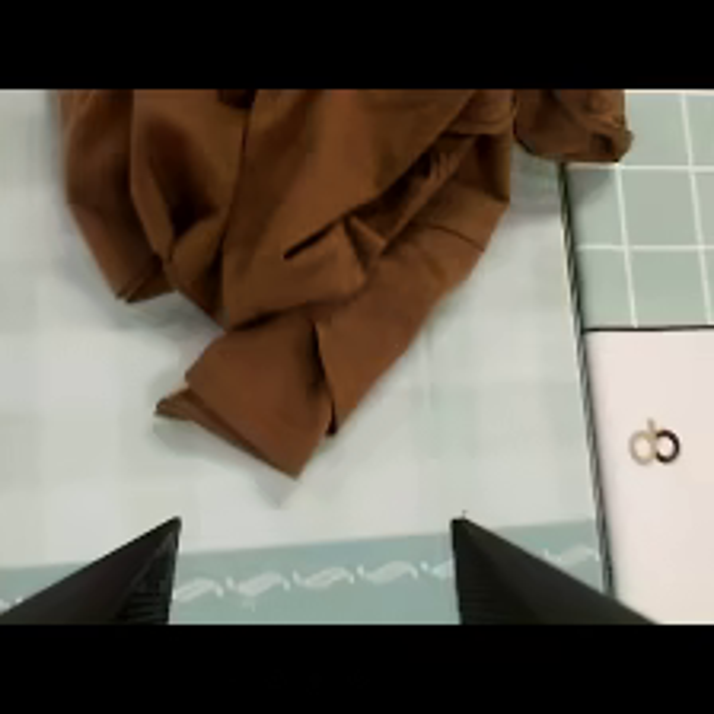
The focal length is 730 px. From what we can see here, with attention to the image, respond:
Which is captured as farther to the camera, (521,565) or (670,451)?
(670,451)

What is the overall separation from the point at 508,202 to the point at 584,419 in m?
0.136

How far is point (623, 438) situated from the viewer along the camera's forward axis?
1.437 feet

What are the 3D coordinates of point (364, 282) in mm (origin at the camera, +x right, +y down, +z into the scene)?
(31, -65, 414)

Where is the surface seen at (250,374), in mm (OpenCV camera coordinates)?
(-33, -12, 398)

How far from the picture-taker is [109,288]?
16.02 inches

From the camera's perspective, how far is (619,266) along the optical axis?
0.456 metres

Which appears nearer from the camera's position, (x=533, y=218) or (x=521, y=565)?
(x=521, y=565)

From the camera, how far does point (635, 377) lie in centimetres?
44.6

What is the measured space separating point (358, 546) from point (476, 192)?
214 millimetres

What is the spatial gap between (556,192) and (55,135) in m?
0.302

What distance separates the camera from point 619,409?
441 mm

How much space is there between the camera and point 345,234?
392 millimetres

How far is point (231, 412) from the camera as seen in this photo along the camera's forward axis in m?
0.393

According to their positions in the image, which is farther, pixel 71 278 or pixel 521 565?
pixel 71 278

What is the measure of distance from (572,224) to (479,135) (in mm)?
87

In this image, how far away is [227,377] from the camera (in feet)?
1.299

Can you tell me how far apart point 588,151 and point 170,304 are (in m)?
0.259

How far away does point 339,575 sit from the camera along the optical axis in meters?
0.404

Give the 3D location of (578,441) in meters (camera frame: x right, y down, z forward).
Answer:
(0.160, 0.026, 0.435)

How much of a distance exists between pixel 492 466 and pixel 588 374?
8.5 centimetres
